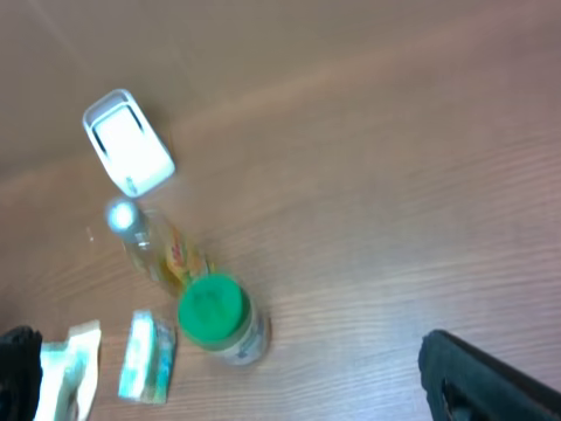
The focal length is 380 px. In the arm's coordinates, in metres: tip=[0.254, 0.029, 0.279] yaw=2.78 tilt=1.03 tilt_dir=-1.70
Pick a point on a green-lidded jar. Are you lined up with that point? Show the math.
Green-lidded jar: at (223, 322)
Spot straight below the gripper: (361, 417)
Error right in the image ≈ -0.097 m
Error up in the image ≈ 0.071 m
Image right, in the arm's axes = (cos(yaw), sin(yaw)) = (cos(2.78), sin(2.78)) = (-0.935, 0.354)
Image up, in the arm's axes = (-sin(yaw), cos(yaw)) = (-0.354, -0.935)
Move = error right · image right + error up · image up = -0.097 · (-0.935, 0.354) + 0.071 · (-0.354, -0.935) = (0.066, -0.101) m
Goal = tip + move = (0.254, 0.029) + (0.066, -0.101) = (0.320, -0.072) m
Distance to move = √(0.066² + (-0.101)²) = 0.121 m
Lined up (within 0.02 m)? 0.121 ≥ 0.02, so no
